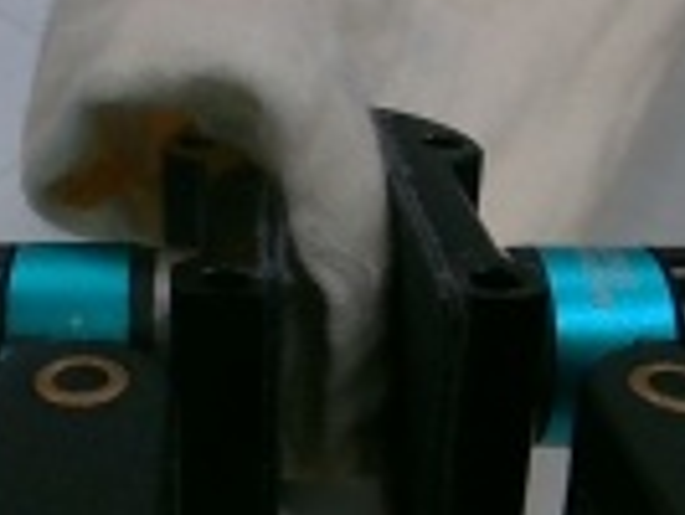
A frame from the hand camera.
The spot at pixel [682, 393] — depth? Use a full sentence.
From the viewpoint of this photo, the spot at pixel [682, 393] is 7.6cm away.

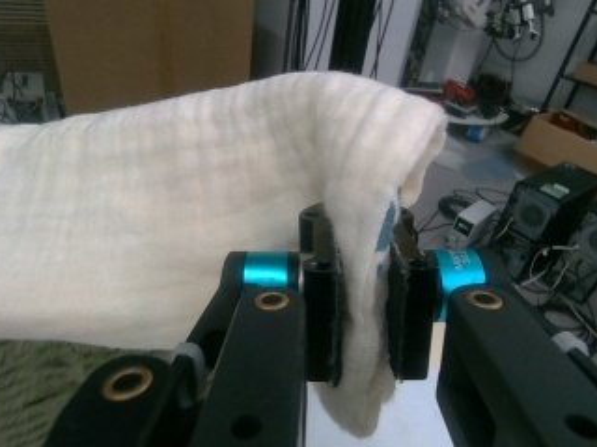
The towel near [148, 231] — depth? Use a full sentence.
From the viewpoint of this photo, the towel near [148, 231] is 14.6cm away.

